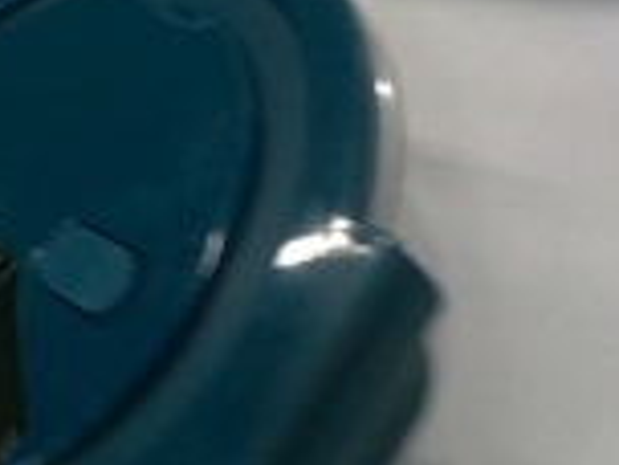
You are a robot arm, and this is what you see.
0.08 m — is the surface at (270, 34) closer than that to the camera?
No
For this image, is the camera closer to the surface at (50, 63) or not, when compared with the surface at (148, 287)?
No
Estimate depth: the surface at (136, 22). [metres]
0.169 m
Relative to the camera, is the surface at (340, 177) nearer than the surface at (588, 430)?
Yes
